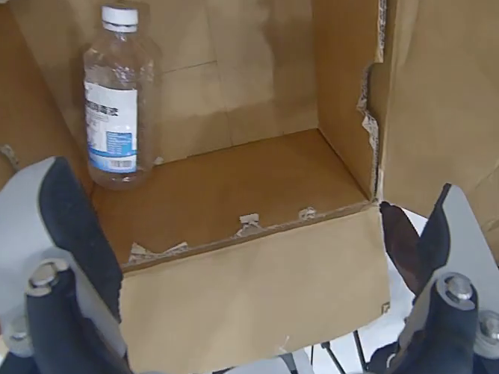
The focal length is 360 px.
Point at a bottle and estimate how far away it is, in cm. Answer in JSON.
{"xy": [120, 67], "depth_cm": 33.0}
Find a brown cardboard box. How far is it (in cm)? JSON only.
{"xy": [346, 56], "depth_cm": 31.9}
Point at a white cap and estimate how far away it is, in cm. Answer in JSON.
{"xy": [117, 18], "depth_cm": 31.6}
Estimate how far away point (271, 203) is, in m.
0.362
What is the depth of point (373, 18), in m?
0.255
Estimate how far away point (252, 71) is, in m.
0.407
